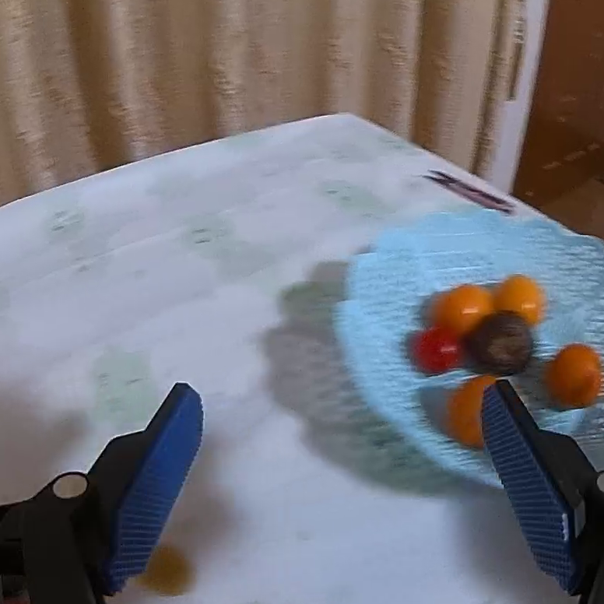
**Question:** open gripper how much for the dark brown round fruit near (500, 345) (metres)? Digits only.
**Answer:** 0.040

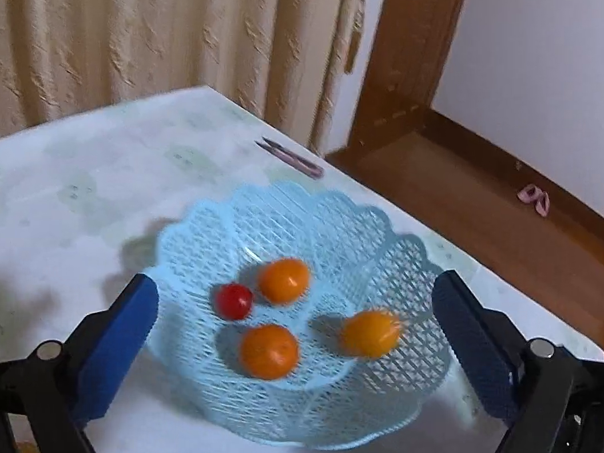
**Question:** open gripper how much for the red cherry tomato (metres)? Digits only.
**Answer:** 0.026

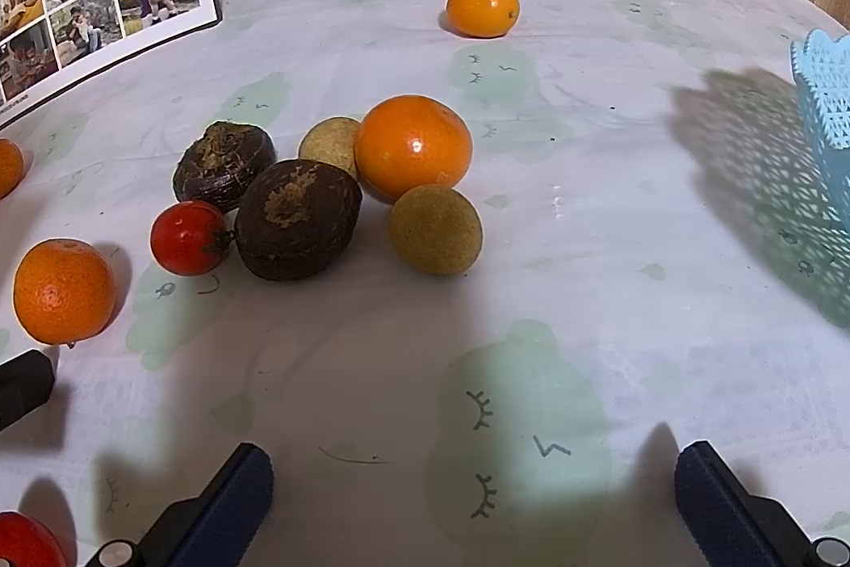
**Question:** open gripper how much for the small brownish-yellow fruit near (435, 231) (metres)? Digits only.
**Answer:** 0.027

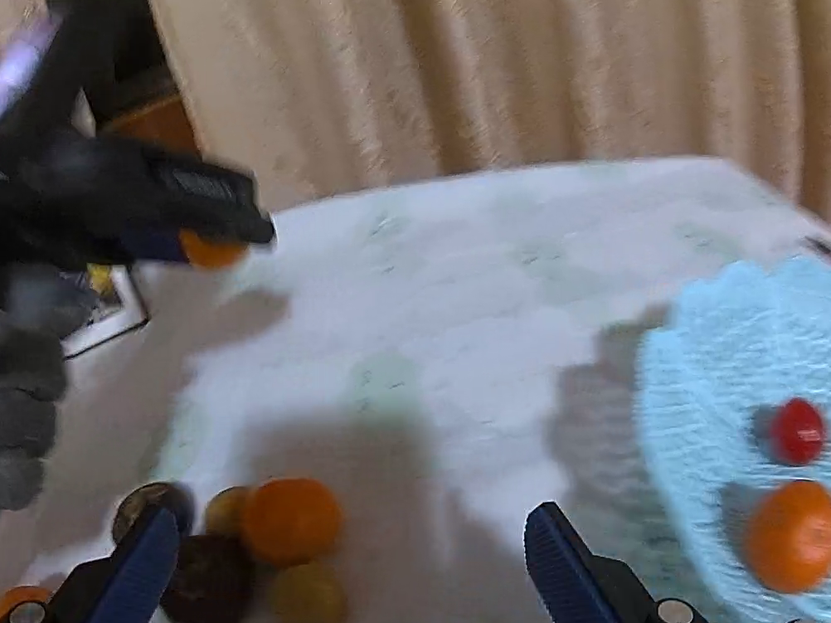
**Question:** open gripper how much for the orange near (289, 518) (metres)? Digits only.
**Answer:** 0.039

